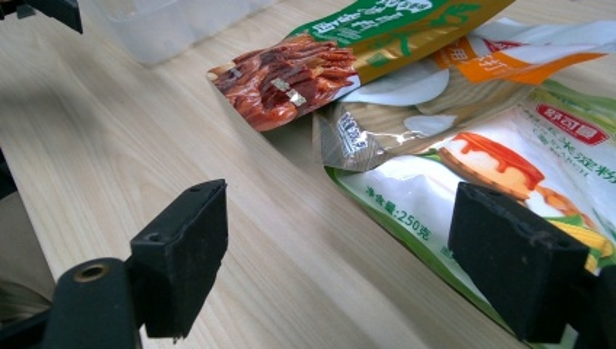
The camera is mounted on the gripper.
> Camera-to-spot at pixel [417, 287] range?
0.161 meters
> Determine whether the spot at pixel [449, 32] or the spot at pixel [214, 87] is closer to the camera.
The spot at pixel [449, 32]
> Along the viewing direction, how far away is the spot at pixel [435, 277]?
0.163 meters
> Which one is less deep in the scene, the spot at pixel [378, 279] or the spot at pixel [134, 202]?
The spot at pixel [378, 279]
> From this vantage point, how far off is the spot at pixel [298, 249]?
0.181 meters
